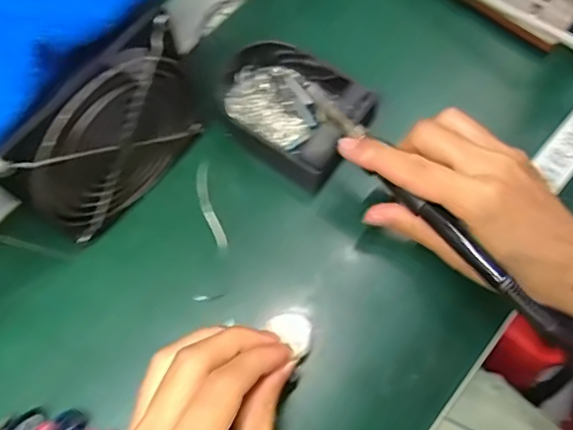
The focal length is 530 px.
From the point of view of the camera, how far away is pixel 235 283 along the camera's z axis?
13.43 inches

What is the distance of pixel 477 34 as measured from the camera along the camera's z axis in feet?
1.365

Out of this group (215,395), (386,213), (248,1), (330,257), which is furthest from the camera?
(248,1)

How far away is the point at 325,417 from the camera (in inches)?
12.61

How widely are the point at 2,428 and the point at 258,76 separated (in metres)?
0.273

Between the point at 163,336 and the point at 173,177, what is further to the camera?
the point at 173,177

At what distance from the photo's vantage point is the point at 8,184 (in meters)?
0.259

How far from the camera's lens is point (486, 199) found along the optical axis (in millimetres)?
278

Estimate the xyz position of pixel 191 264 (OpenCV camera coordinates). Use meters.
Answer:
(-0.060, 0.032, 0.341)

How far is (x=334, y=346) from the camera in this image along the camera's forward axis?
332 millimetres

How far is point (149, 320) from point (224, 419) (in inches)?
4.75

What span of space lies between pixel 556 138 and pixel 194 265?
267mm

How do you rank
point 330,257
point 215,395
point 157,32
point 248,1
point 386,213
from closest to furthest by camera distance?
point 215,395, point 157,32, point 386,213, point 330,257, point 248,1

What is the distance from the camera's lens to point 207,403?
0.745 feet

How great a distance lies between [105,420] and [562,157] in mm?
345

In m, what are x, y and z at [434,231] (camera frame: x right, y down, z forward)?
(0.085, 0.010, 0.305)

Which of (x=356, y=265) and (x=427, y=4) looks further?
(x=427, y=4)

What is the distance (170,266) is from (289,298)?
0.078 metres

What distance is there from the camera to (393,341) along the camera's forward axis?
331 millimetres

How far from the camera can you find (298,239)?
351 millimetres

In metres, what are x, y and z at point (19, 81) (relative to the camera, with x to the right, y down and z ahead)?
(-0.115, -0.058, 0.235)

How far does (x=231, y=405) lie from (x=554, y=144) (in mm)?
290

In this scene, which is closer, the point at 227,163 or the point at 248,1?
the point at 227,163
